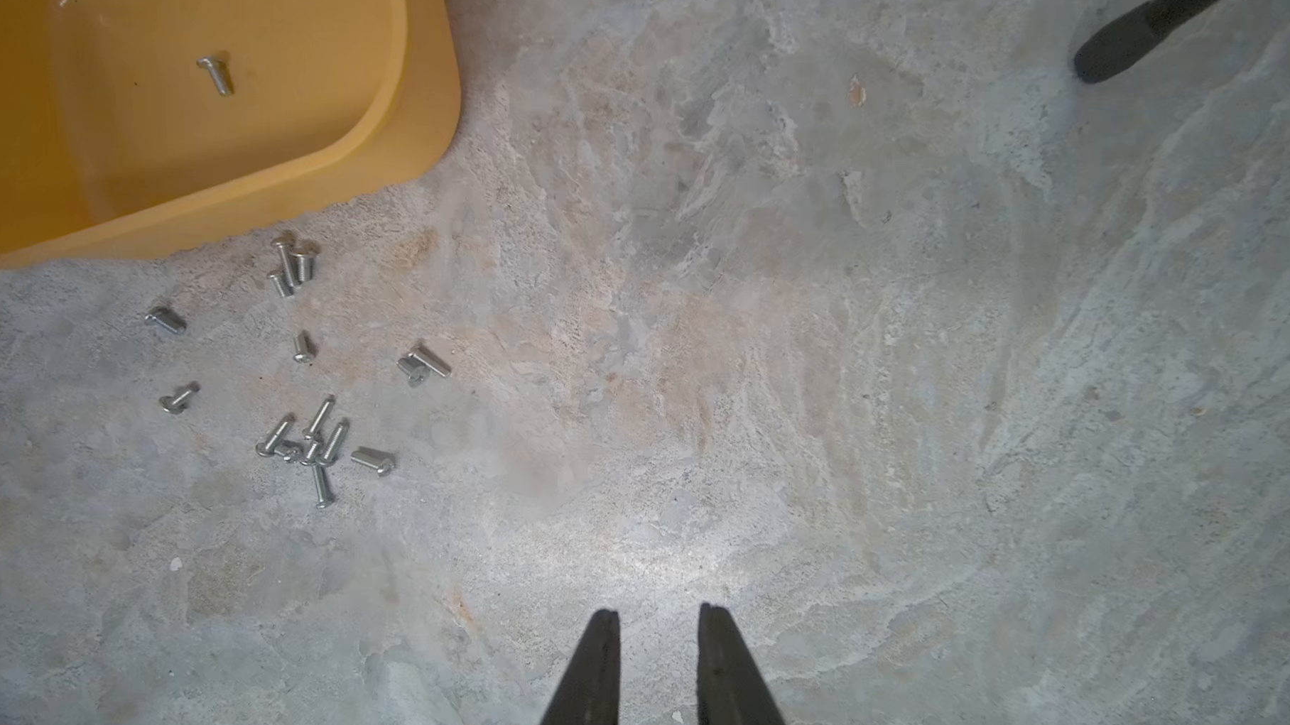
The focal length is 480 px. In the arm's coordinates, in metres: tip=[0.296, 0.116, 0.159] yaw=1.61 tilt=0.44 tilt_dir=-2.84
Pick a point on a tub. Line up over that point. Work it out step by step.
Tub: at (268, 62)
Going straight down, the gripper lands at: (698, 452)
Offset right in the image: about -0.222 m
Offset up in the image: about 0.187 m
Image right, in the arm's axes = (cos(yaw), sin(yaw)) = (cos(1.61), sin(1.61)) = (-0.039, 0.999)
Image up, in the arm's axes = (-sin(yaw), cos(yaw)) = (-0.999, -0.039)
Move = offset right * image right + offset up * image up = -0.222 * (-0.039, 0.999) + 0.187 * (-0.999, -0.039) = (-0.178, -0.229) m
New position = tip + move = (0.296, 0.116) + (-0.178, -0.229) = (0.118, -0.113) m
Length of the move = sqrt((-0.178)^2 + (-0.229)^2) = 0.290 m
Lined up before the move (within 0.02 m)? 0.290 >= 0.02, so no
